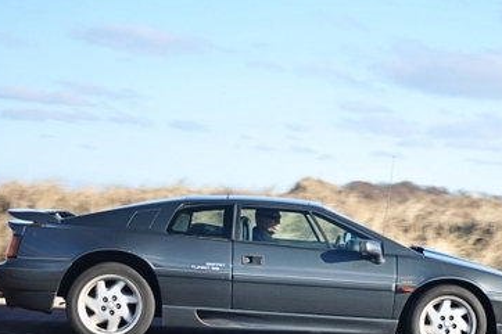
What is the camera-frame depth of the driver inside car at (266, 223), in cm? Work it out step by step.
Edges: (266, 208), (266, 241)
True span parallel to the image plane ≈ 28.6 cm
Span in pixels = 241 − 208 = 33 px
Focal length ≈ 1120 px
Depth = focal length × true span / span in pixels = 1120 × 28.6 / 33 = 970.7 cm
